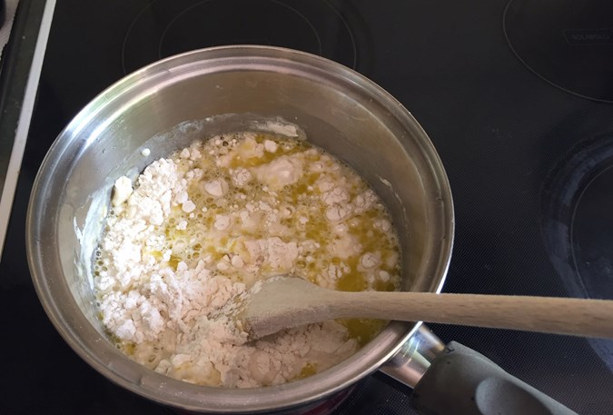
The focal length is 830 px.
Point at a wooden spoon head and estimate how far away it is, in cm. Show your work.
Location: (281, 306)
Edge pixels: (237, 318), (327, 291)
Size in pixels = sqrt((327 - 237)^2 + (318 - 291)^2) = 94 px
Real size: about 4.6 cm
Distance from the camera = focal length * real size / size in pixels = 830 * 4.6 / 94 = 40.6 cm
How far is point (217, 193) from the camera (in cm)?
48.3
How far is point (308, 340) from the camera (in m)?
0.425
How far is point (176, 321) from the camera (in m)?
0.423
